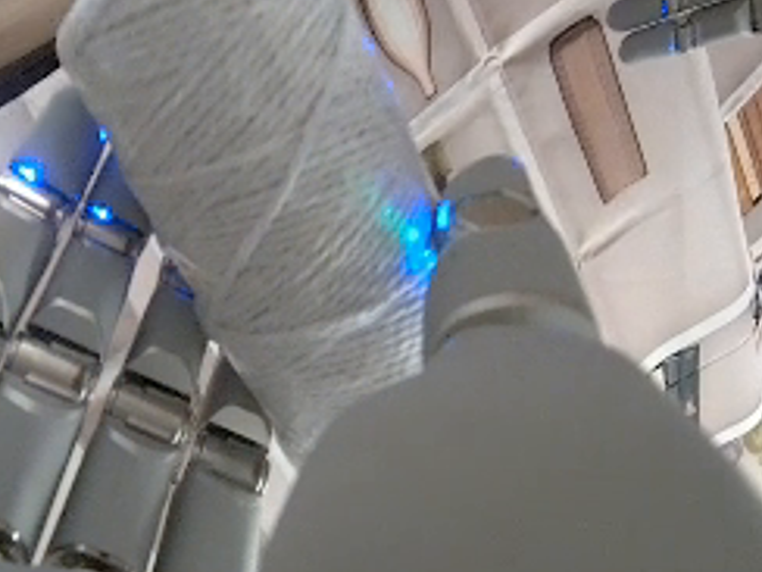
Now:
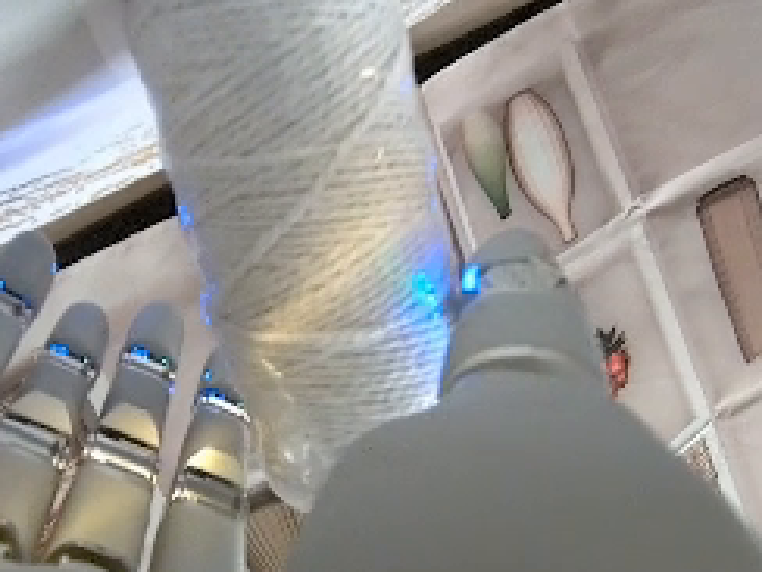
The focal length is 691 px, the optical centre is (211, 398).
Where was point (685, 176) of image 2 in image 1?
[536, 21]
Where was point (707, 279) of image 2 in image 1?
[563, 126]
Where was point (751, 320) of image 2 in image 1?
[605, 162]
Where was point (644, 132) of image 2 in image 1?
out of view
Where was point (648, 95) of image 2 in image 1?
out of view
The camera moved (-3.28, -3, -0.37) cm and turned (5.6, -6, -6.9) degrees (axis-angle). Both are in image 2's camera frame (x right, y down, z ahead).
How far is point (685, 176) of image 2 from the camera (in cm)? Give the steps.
Same point in image 1: (536, 21)
Lens distortion: small, but non-square pixels can throw off triangulation
Depth by eye ≈ 62.8 cm
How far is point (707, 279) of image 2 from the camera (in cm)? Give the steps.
Same point in image 1: (563, 126)
Lens distortion: small, but non-square pixels can throw off triangulation
Depth by eye ≈ 64.6 cm
